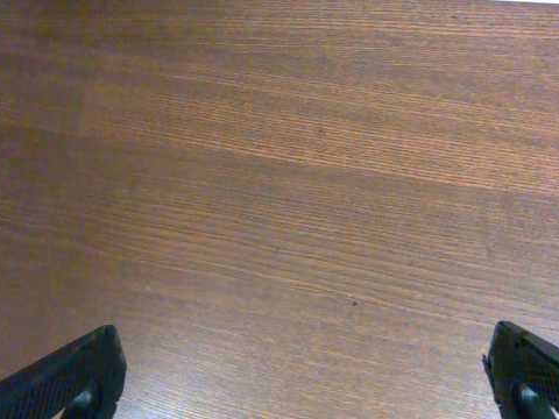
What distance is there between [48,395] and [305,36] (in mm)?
319

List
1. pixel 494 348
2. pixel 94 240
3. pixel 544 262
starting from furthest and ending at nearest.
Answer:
pixel 94 240 → pixel 544 262 → pixel 494 348

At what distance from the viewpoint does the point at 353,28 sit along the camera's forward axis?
31.5 cm

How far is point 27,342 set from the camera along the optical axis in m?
0.366

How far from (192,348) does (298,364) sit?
0.303ft

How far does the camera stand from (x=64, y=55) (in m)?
0.380

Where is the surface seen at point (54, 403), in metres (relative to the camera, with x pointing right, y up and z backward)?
(-0.042, -0.036, -0.074)

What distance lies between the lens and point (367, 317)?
0.971 feet

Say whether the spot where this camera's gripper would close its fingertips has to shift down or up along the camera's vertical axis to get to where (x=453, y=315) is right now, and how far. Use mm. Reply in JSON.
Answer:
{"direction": "down", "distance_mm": 48}

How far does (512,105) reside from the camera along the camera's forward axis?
0.922 ft

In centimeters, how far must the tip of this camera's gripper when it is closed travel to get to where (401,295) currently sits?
21.8

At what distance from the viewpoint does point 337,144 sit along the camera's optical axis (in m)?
0.312

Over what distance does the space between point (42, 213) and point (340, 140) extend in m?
0.287

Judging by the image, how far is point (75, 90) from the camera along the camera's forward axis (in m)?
0.374

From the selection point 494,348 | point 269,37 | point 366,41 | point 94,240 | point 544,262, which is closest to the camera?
point 494,348

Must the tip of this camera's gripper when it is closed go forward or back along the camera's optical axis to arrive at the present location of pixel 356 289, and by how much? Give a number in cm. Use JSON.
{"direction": "forward", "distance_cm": 20.5}

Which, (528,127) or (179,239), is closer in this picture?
(528,127)

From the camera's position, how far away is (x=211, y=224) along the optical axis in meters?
0.332

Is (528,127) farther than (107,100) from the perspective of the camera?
No

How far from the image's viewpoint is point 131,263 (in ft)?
1.140

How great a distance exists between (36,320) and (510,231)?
0.420 metres

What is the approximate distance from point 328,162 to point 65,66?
273 millimetres

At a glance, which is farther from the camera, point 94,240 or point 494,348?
point 94,240

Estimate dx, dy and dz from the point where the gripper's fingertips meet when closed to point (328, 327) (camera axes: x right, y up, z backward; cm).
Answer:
(3.3, -6.1, -20.8)

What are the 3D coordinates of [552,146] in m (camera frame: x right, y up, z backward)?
(0.210, 0.049, -0.272)

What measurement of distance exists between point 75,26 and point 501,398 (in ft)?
1.463

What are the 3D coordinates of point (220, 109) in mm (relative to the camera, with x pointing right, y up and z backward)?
(-51, 88, -338)
